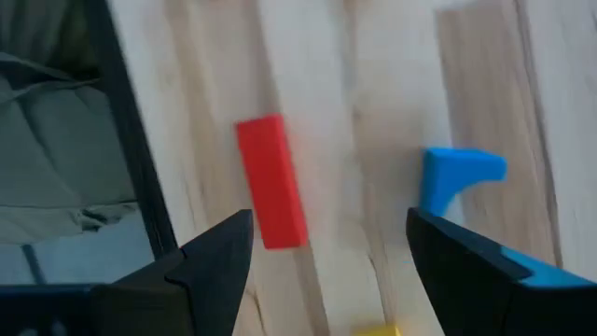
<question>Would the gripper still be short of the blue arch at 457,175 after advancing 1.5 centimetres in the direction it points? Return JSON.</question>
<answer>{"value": true}</answer>
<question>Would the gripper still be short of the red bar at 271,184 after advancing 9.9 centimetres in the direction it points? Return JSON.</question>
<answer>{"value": false}</answer>
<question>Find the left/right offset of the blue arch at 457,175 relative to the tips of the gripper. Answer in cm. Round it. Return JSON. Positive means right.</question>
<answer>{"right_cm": 6}</answer>
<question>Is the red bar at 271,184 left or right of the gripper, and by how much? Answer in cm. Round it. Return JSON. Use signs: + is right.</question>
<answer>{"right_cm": -3}</answer>
